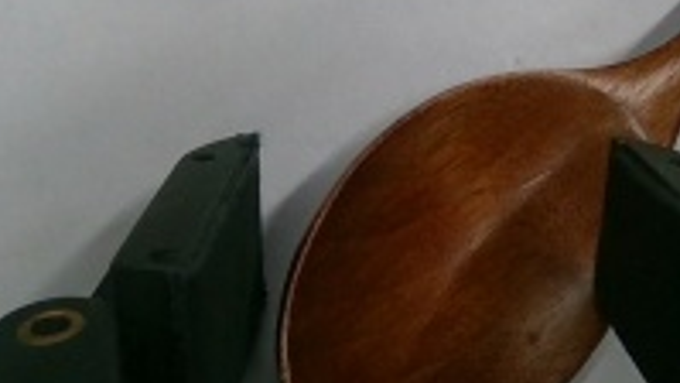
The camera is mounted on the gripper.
Determine whether the spot at x=548, y=223 is located at a distance greater than 3 inches from the camera.
a. No
b. Yes
b
Determine whether the spot at x=237, y=42 is located at a distance greater than 8.4 inches from the camera.
a. Yes
b. No
b
Determine whether the spot at x=387, y=357 is located at a distance greater than 9 inches from the camera.
a. No
b. Yes
a
Determine whether the spot at x=302, y=288 is located at a distance greater than 2 inches from the camera.
a. No
b. Yes
b
